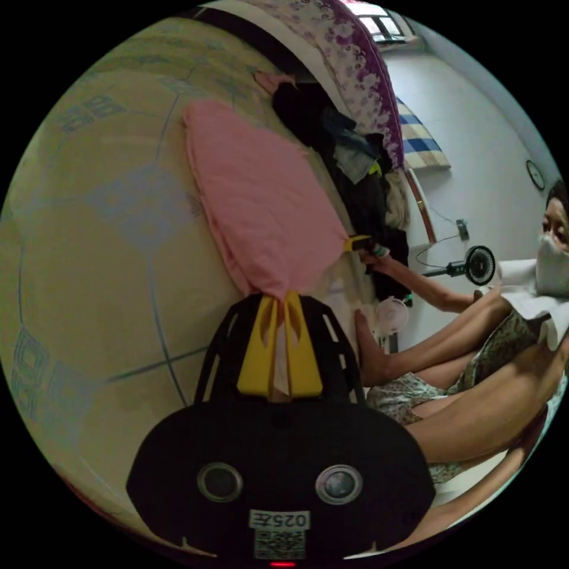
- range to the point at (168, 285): 0.109 m
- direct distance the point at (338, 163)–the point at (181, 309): 0.933 m
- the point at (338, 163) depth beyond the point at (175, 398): 0.583 m
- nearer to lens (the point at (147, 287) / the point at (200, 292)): the point at (147, 287)
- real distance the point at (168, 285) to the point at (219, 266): 0.052 m
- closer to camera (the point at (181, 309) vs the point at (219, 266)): the point at (181, 309)
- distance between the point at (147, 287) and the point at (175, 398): 0.086 m
